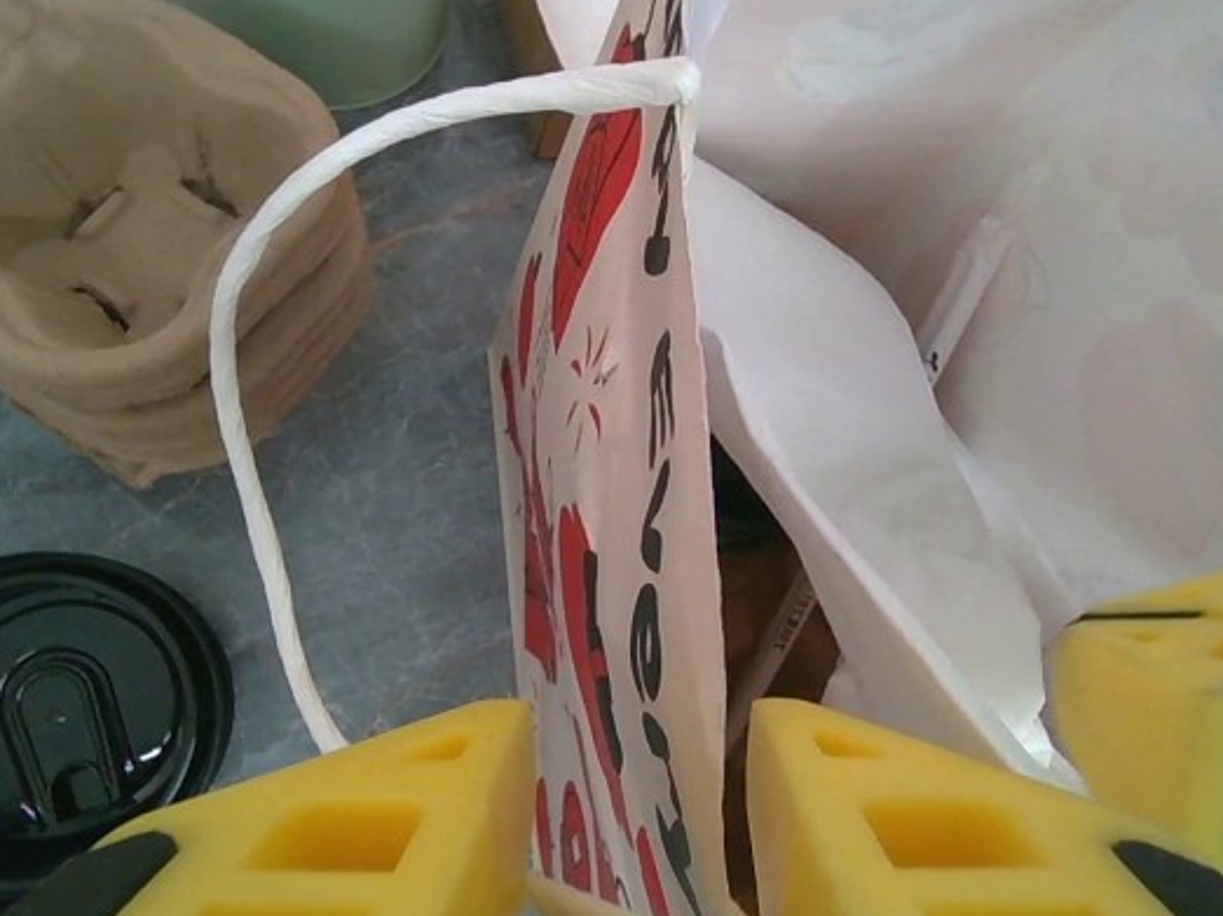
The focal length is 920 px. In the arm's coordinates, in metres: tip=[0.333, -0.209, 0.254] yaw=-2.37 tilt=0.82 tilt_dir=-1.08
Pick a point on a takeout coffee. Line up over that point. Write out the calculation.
Takeout coffee: at (43, 718)
Spot straight below the gripper: (444, 725)
Gap right in the image ≈ -0.112 m
Gap up in the image ≈ 0.003 m
Image right, in the arm's axes = (cos(yaw), sin(yaw)) = (cos(-2.37), sin(-2.37)) = (-0.717, -0.697)
Image up, in the arm's axes = (-sin(yaw), cos(yaw)) = (0.697, -0.717)
Move = gap right × image right + gap up × image up = -0.112 × (-0.717, -0.697) + 0.003 × (0.697, -0.717) = (0.082, 0.076) m
Target = tip + move = (0.333, -0.209) + (0.082, 0.076) = (0.415, -0.133) m
Length of the move = √(0.082² + 0.076²) = 0.112 m
Lined up before the move (within 0.02 m)? 0.112 ≥ 0.02, so no
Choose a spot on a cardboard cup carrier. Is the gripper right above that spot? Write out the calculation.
Cardboard cup carrier: at (78, 240)
Spot straight below the gripper: (444, 725)
Gap right in the image ≈ -0.119 m
Gap up in the image ≈ 0.133 m
Image right, in the arm's axes = (cos(yaw), sin(yaw)) = (cos(-2.37), sin(-2.37)) = (-0.717, -0.697)
Image up, in the arm's axes = (-sin(yaw), cos(yaw)) = (0.697, -0.717)
Move = gap right × image right + gap up × image up = -0.119 × (-0.717, -0.697) + 0.133 × (0.697, -0.717) = (0.178, -0.012) m
Target = tip + move = (0.333, -0.209) + (0.178, -0.012) = (0.511, -0.221) m
Length of the move = √(0.178² + (-0.012)²) = 0.178 m
Lined up (within 0.02 m)? 0.178 ≥ 0.02, so no
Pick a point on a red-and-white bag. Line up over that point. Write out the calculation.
Red-and-white bag: at (603, 542)
Spot straight below the gripper: (444, 725)
Gap right in the image ≈ 0.004 m
Gap up in the image ≈ 0.027 m
Image right, in the arm's axes = (cos(yaw), sin(yaw)) = (cos(-2.37), sin(-2.37)) = (-0.717, -0.697)
Image up, in the arm's axes = (-sin(yaw), cos(yaw)) = (0.697, -0.717)
Move = gap right × image right + gap up × image up = 0.004 × (-0.717, -0.697) + 0.027 × (0.697, -0.717) = (0.016, -0.022) m
Target = tip + move = (0.333, -0.209) + (0.016, -0.022) = (0.349, -0.231) m
Length of the move = √(0.016² + (-0.022)²) = 0.027 m
Lined up before the move (within 0.02 m)? 0.027 ≥ 0.02, so no
